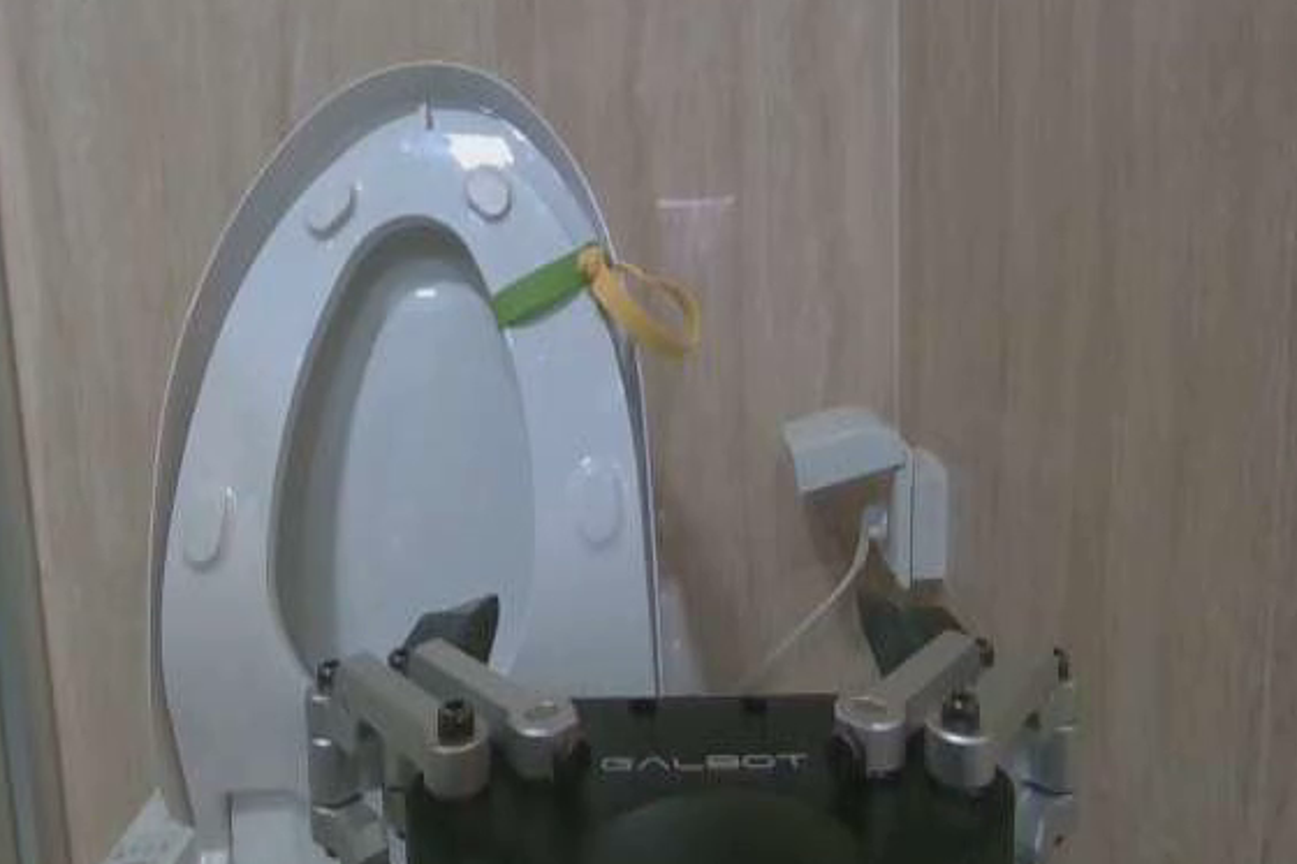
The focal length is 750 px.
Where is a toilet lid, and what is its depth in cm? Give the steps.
Location: (380, 457)
Opposite edges: (159, 460), (645, 442)
Size in pixels = √((645 − 159)² + (460 − 442)²) = 486 px
Actual size ≈ 36.5 cm
Distance from the camera = focal length × actual size / size in pixels = 750 × 36.5 / 486 = 56.3 cm
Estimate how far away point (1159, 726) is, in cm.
44.3
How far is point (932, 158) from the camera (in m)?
0.777
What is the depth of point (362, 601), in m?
0.602
